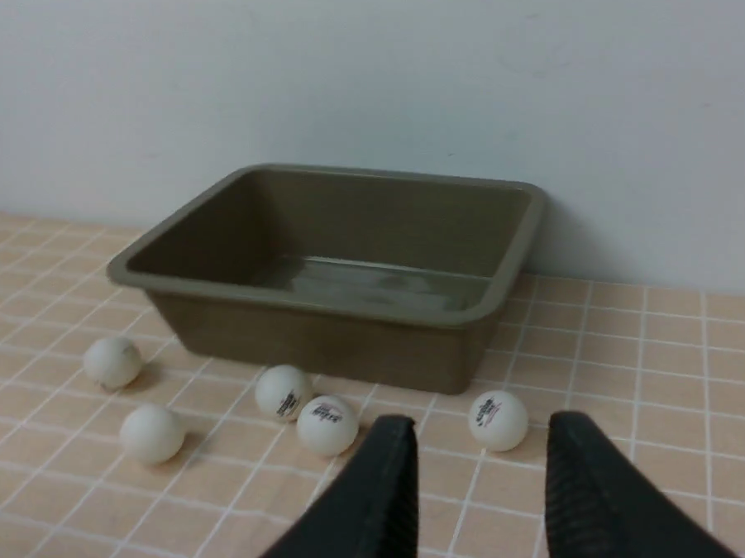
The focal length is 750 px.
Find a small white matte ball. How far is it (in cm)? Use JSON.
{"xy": [284, 385], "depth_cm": 52.1}
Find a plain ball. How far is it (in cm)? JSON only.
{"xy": [151, 431], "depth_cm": 49.2}
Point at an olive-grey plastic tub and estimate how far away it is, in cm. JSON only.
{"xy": [335, 271], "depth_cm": 71.8}
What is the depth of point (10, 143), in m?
0.822
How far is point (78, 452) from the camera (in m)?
0.522
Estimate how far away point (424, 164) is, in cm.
68.6
